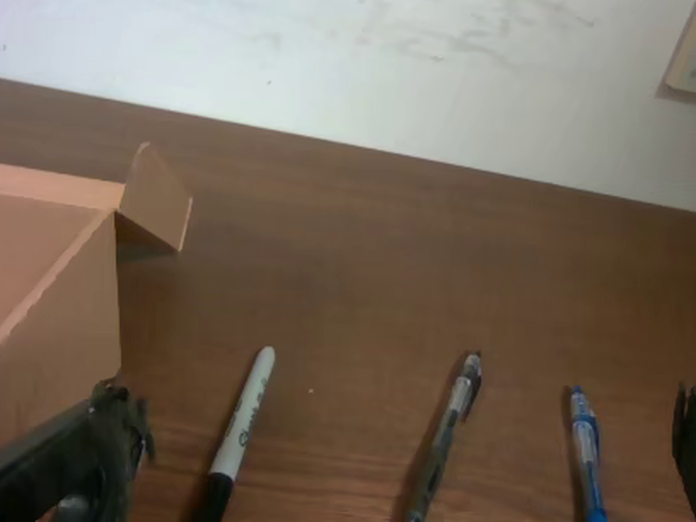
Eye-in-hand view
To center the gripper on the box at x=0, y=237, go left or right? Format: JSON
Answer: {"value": "left"}
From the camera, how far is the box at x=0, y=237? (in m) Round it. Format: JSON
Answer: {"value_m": 0.25}
